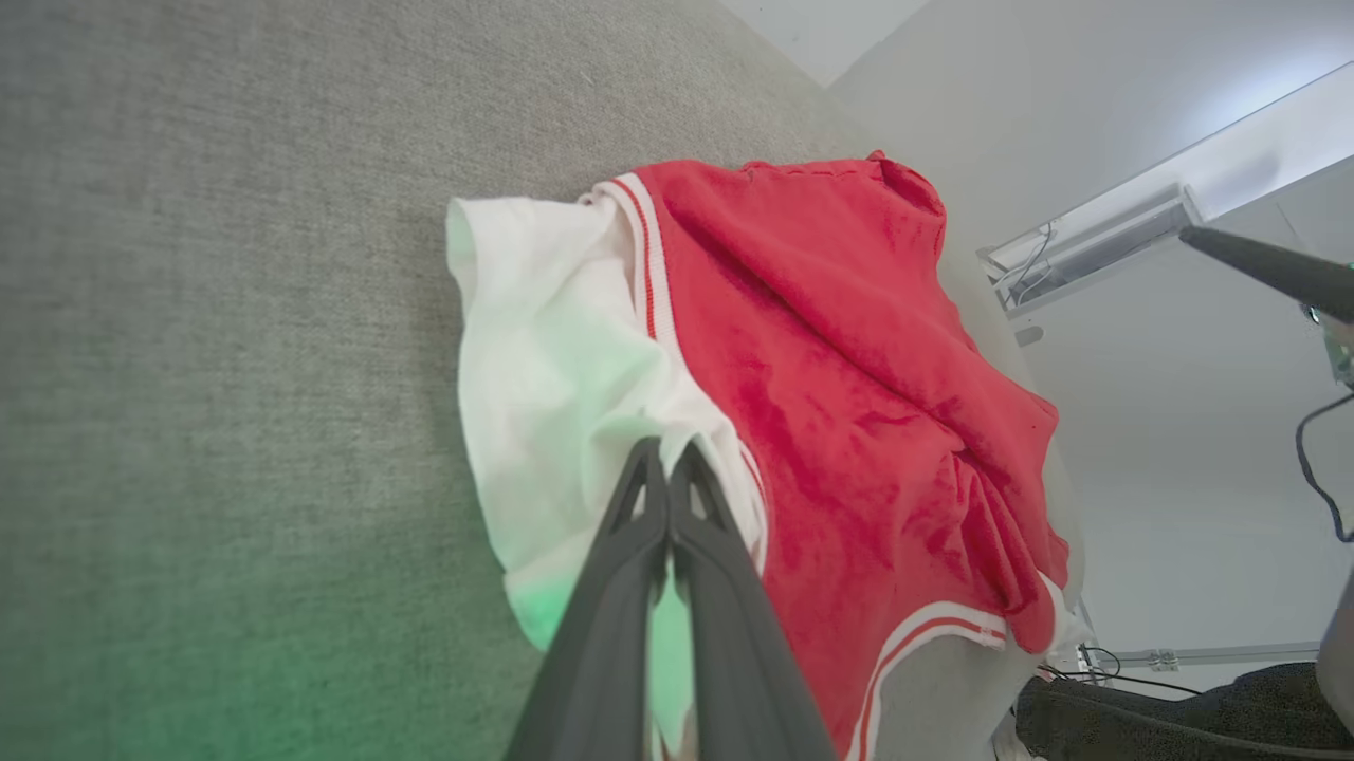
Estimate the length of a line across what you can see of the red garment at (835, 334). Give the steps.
Real span: about 24.4 cm
Opposite edges: (759, 163), (972, 638)
Span in pixels = sqrt((972 - 759)^2 + (638 - 163)^2) = 521 px
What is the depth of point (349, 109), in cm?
11.6
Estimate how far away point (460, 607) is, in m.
0.103
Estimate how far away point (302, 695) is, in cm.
8.3
